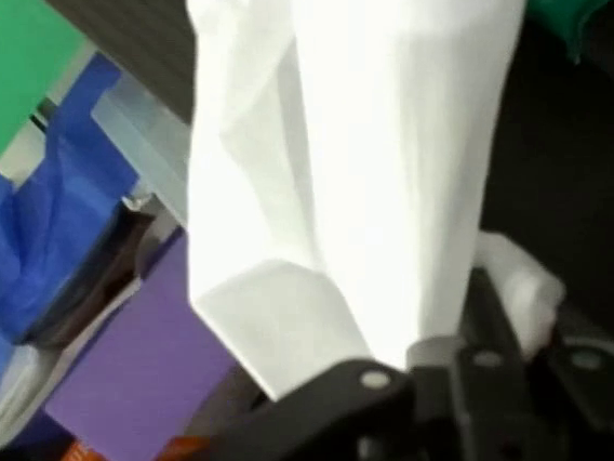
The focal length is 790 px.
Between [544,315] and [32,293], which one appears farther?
[32,293]

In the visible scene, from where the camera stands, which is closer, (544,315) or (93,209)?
(544,315)

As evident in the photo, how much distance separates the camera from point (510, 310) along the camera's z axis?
14.5cm

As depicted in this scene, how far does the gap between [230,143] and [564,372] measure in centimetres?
9.5

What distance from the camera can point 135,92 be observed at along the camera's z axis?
0.249 m

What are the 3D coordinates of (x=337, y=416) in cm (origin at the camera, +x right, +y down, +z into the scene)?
(0.4, 2.5, 10.8)

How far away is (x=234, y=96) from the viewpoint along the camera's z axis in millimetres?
182

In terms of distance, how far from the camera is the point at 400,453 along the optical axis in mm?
119

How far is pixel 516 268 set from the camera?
0.159m

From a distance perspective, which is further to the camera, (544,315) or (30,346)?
(30,346)

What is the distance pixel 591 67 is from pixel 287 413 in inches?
16.10

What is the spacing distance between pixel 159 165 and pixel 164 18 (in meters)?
0.044

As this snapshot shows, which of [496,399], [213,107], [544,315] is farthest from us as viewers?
[213,107]

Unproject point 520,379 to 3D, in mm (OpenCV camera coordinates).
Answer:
(33, 23, 119)

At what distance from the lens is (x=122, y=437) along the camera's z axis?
241mm

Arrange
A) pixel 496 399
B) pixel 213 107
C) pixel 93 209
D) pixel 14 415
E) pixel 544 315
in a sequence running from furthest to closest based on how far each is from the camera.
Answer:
pixel 14 415 → pixel 93 209 → pixel 213 107 → pixel 544 315 → pixel 496 399

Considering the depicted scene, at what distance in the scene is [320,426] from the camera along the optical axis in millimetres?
106

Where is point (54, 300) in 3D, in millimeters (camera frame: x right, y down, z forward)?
(-97, 27, 312)

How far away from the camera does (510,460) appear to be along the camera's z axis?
3.64 inches

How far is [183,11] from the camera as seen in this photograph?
0.203 meters

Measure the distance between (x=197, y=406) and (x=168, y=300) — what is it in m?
0.033

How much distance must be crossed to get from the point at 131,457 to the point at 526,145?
334mm

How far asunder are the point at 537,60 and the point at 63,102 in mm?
290
